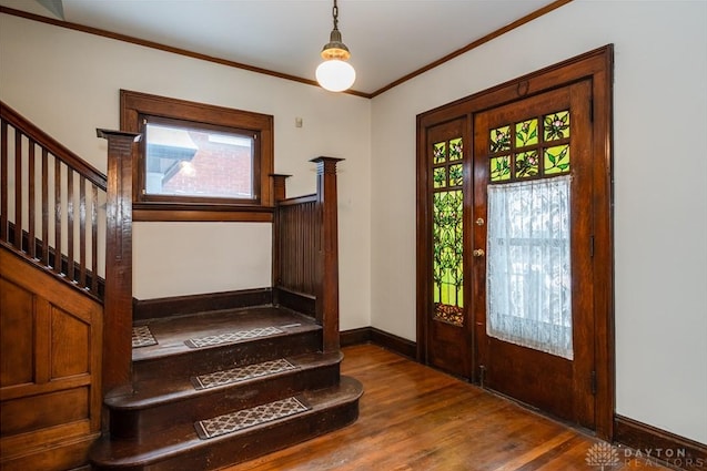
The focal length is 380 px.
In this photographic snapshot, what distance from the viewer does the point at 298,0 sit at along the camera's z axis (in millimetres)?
2547

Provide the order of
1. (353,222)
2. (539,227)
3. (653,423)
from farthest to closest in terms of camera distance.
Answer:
(353,222) > (539,227) > (653,423)

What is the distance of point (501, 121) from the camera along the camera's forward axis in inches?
114

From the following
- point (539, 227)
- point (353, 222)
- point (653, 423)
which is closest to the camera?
point (653, 423)

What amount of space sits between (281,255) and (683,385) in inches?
120

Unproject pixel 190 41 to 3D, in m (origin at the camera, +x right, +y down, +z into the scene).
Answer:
(-1.35, -1.61, 3.11)

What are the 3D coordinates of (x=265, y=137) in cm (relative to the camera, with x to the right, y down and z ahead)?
(-86, -96, 369)

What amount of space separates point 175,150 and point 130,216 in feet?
4.28

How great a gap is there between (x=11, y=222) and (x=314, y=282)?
2201 mm

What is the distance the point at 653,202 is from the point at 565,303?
0.79 meters

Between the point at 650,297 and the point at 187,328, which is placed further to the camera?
the point at 187,328

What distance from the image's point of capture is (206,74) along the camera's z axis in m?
3.40

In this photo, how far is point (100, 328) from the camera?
2133mm

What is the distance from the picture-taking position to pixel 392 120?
403 centimetres

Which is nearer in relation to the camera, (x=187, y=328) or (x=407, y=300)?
(x=187, y=328)

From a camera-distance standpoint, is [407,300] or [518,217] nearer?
[518,217]

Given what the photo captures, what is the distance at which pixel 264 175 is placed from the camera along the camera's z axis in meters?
3.67

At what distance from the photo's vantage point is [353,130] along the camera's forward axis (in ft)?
13.9

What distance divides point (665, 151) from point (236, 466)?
2927mm

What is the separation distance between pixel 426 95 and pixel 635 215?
209 centimetres

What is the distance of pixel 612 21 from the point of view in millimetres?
2273

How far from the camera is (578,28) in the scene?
2436 mm

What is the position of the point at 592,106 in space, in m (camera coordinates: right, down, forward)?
(1.50, -0.81, 2.36)
